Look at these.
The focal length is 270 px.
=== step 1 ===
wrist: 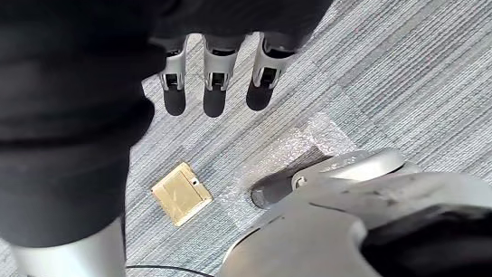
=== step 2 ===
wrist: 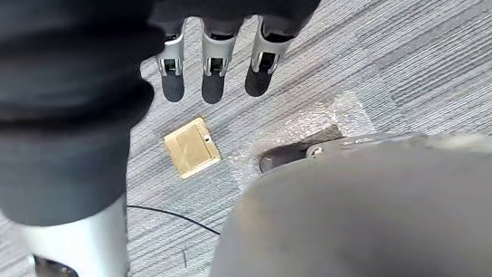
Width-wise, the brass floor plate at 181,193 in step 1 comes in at 10.5 centimeters.
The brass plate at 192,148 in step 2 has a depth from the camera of 63.2 centimeters.
